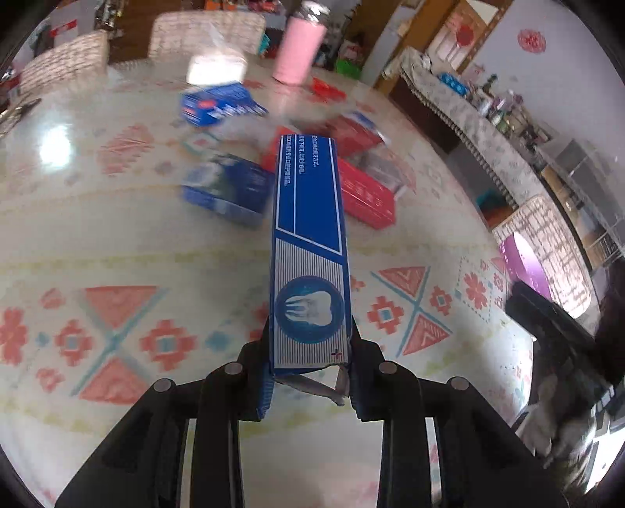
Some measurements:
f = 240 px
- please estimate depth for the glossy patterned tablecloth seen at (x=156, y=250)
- approximately 15.2 cm
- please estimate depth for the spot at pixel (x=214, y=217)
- approximately 18.4 cm
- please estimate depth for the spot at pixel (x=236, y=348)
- approximately 14.2 cm
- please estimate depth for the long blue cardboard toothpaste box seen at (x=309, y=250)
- approximately 9.9 cm
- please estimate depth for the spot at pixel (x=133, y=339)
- approximately 11.8 cm
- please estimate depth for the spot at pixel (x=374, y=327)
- approximately 18.3 cm
